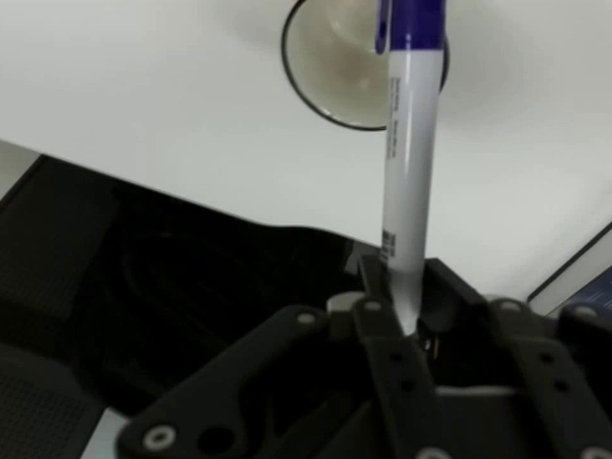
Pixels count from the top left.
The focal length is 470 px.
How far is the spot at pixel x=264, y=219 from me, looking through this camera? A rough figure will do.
56 cm.

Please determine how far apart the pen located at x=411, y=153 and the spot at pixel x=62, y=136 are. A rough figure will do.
51 cm.

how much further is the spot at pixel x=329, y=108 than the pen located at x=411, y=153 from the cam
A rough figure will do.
16 cm.

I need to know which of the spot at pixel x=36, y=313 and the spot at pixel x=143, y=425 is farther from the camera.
The spot at pixel x=36, y=313.

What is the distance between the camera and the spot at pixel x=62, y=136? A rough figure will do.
54 cm.

